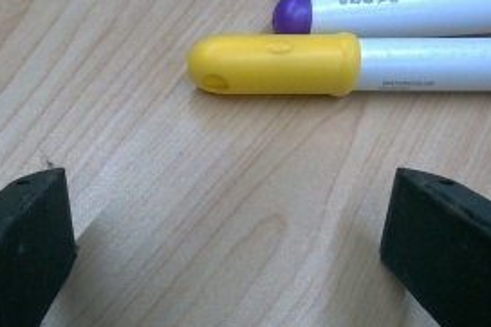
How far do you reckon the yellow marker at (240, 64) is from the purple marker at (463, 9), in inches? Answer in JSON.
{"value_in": 2.8}

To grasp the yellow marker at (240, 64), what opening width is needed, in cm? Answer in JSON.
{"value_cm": 1.5}

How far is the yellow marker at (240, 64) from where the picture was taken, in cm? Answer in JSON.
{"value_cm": 10.6}

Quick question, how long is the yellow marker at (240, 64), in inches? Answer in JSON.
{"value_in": 1.8}

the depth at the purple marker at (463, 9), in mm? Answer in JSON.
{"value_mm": 117}

